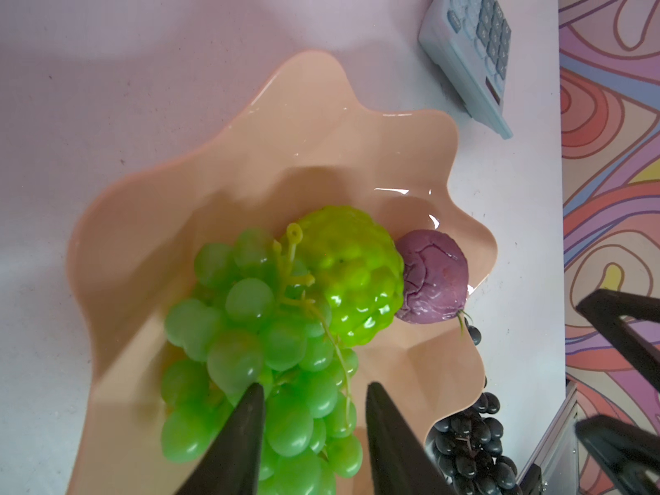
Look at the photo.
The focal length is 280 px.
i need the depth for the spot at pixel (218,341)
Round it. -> Estimated at 0.10 m.
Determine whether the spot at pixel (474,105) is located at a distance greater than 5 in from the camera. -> yes
